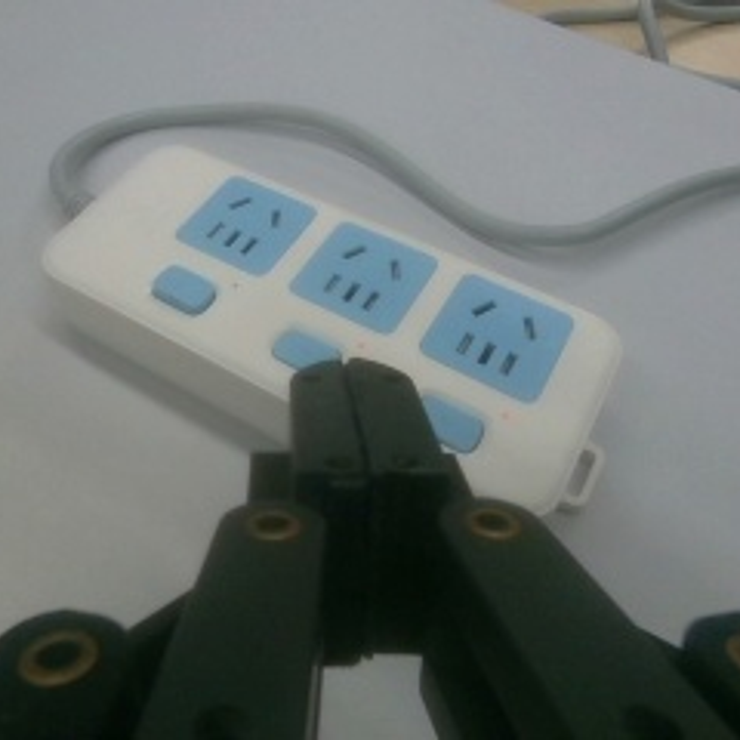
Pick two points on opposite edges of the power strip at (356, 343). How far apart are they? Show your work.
True span ≈ 16.5 cm
Endpoints: (68, 225), (587, 438)
Span in pixels = √((587 − 68)² + (438 − 225)²) = 561 px
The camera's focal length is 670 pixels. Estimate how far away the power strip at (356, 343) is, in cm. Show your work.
Depth = focal length × true span ÷ span in pixels = 670 × 16.5 ÷ 561 = 19.7 cm
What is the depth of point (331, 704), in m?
0.162
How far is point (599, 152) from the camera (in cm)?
27.1
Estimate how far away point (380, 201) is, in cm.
25.7
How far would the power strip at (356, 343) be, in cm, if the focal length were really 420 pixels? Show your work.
Depth = focal length × true span ÷ span in pixels = 420 × 16.5 ÷ 561 = 12.4 cm
